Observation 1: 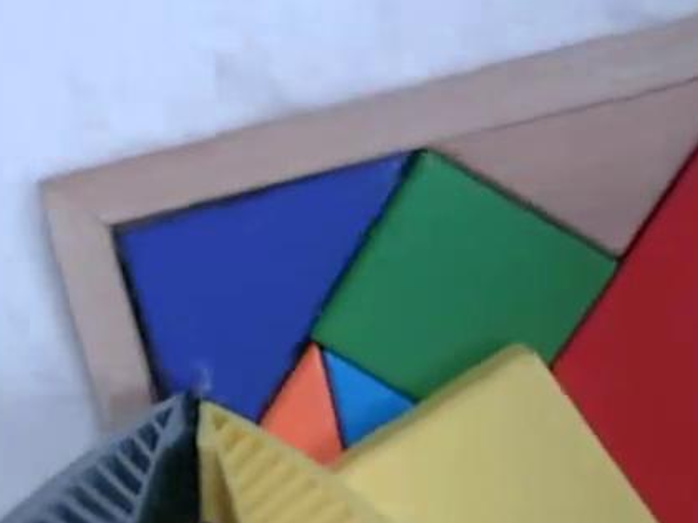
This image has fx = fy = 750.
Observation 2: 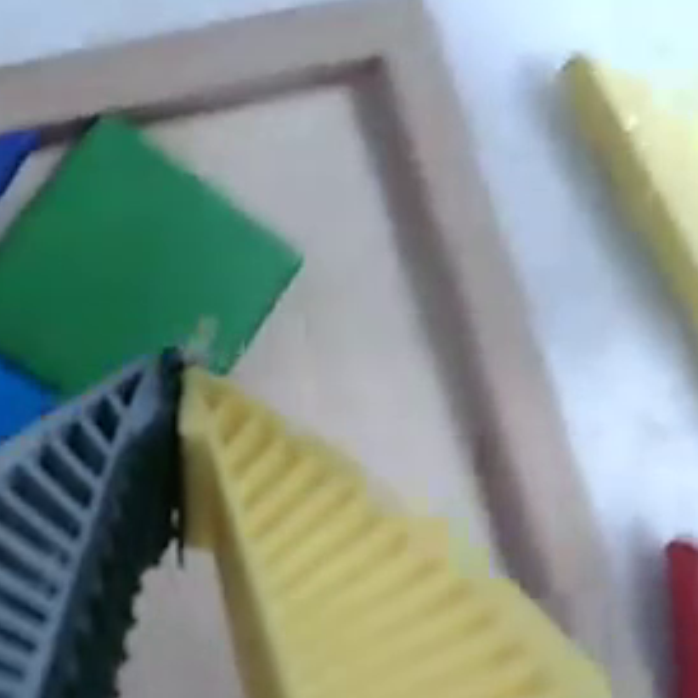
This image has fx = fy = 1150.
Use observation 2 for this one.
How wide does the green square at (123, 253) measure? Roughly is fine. About 36mm.
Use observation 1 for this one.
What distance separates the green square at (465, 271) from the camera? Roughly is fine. About 117mm.
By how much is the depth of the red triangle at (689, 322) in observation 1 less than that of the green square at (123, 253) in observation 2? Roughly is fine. 42mm.
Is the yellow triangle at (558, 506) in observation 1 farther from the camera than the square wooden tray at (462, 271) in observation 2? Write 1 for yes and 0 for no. 0
